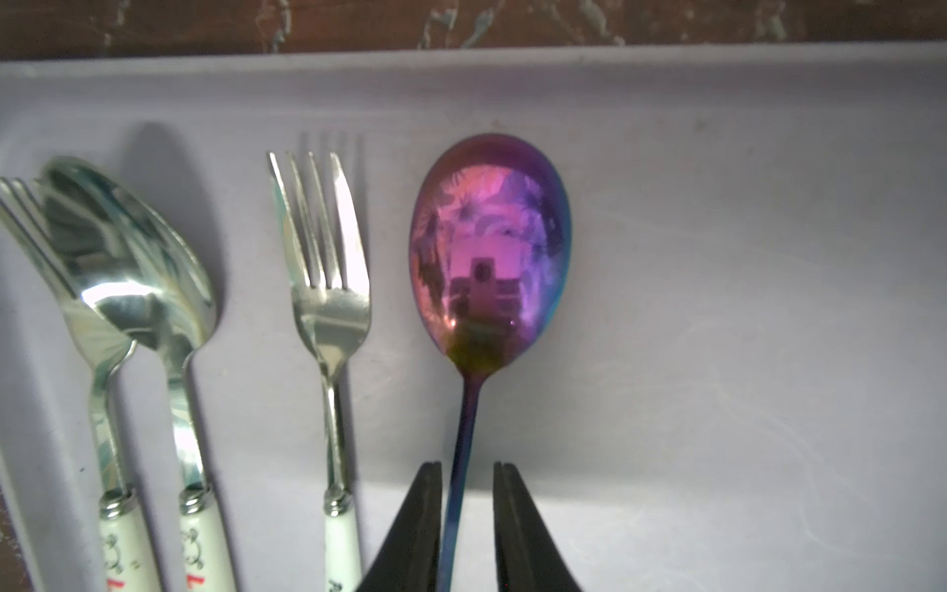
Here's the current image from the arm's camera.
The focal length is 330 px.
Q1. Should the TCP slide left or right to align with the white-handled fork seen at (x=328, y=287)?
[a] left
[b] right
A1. [a] left

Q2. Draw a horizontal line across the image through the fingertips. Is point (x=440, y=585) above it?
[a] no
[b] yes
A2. [a] no

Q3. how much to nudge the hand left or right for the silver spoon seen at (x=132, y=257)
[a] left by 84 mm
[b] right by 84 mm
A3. [a] left by 84 mm

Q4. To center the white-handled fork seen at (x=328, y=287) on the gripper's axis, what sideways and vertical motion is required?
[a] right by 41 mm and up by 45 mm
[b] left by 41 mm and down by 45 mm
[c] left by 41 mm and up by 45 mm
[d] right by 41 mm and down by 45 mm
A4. [c] left by 41 mm and up by 45 mm

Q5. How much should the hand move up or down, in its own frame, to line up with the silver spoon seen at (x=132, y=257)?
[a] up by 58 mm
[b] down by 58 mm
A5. [a] up by 58 mm

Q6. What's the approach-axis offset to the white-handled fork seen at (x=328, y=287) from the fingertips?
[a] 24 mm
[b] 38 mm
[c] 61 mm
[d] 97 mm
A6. [a] 24 mm

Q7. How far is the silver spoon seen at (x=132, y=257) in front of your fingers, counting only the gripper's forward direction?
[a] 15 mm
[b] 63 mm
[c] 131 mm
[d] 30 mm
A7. [a] 15 mm

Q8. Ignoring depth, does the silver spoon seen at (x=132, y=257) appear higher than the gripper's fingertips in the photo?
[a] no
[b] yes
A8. [b] yes

